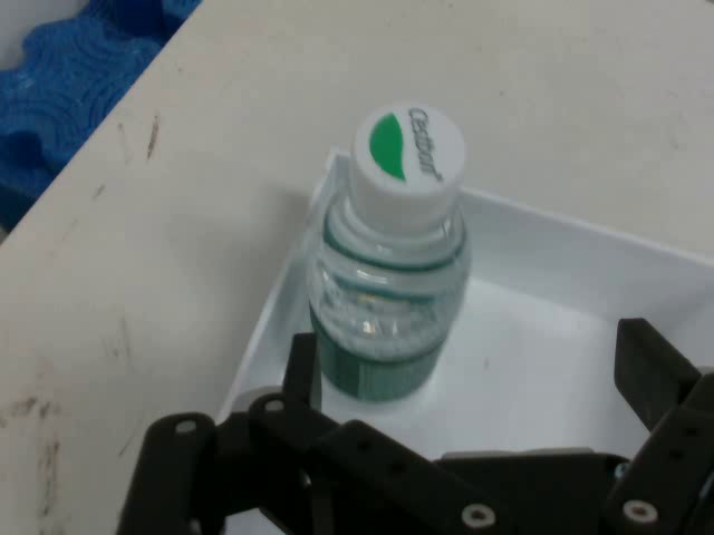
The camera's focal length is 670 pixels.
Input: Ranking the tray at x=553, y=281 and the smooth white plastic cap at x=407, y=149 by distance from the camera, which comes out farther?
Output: The farther one is the tray.
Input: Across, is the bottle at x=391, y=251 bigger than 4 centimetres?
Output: yes
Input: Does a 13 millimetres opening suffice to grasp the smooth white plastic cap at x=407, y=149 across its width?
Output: no
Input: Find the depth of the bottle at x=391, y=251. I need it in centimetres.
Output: 21.1 centimetres, roughly.
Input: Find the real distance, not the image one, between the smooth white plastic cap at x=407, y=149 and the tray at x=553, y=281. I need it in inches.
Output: Best guess: 7.4 inches.
